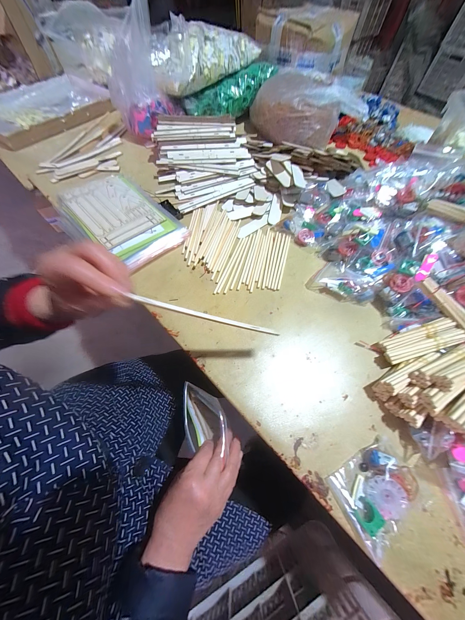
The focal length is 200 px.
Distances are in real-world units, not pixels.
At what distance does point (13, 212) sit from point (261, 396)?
2009mm

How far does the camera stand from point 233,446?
1.028 feet

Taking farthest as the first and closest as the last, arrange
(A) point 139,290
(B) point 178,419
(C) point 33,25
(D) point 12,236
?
(D) point 12,236 > (C) point 33,25 > (B) point 178,419 > (A) point 139,290

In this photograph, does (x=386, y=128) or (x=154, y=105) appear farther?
(x=386, y=128)

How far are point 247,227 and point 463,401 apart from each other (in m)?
0.43

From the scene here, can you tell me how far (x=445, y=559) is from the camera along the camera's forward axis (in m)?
0.22

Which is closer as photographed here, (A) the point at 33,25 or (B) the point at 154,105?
(B) the point at 154,105

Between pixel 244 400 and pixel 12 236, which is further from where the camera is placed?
pixel 12 236

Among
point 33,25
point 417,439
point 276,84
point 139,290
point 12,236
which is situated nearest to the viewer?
point 417,439

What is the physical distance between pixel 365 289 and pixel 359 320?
58 mm

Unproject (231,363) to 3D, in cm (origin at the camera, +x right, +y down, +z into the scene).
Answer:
(-0.1, 8.3, 31.5)

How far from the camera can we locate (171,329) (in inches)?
13.22

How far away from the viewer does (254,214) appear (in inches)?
18.35

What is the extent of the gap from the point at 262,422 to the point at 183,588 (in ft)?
0.62

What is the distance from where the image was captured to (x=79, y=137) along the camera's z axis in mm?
630

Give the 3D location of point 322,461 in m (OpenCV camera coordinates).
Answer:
(0.115, 0.194, 0.261)

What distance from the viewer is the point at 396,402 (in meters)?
0.28

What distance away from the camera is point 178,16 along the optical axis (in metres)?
0.69

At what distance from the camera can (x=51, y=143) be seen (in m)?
0.62

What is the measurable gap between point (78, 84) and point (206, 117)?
0.65 m

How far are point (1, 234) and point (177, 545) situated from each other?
1944 millimetres

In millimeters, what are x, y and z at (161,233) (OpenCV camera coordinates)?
(-144, -153, 409)

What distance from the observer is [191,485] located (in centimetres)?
25.4
